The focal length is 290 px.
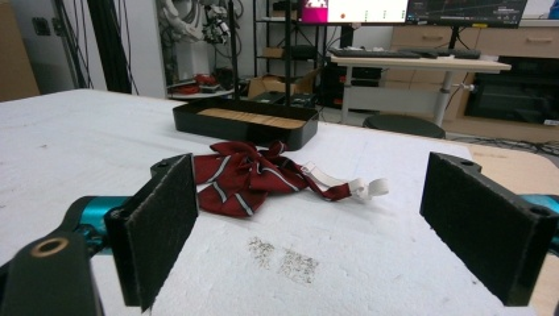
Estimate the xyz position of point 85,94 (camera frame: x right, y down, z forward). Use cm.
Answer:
(-42.5, -13.9, 62.3)

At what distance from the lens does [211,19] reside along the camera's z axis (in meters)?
2.997

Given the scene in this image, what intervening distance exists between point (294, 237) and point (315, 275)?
3.8 cm

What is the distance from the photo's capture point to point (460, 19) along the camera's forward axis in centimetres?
156.9

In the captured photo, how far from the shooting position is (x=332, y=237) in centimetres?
21.2

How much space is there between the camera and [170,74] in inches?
118.01

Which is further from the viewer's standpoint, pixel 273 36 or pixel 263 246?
pixel 273 36

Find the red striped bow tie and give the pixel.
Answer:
(247, 174)

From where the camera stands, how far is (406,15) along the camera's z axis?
165.2 centimetres

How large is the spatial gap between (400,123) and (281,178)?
1.065m

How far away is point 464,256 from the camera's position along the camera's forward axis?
0.272 feet

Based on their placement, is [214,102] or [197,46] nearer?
[214,102]

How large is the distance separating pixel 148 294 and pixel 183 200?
0.093 ft

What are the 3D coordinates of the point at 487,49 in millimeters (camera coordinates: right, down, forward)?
(1591, -830, 2174)

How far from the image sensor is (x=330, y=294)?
0.167m

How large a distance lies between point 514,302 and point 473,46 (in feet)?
8.961

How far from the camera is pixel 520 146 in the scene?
7.098ft

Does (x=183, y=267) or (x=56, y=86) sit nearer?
(x=183, y=267)
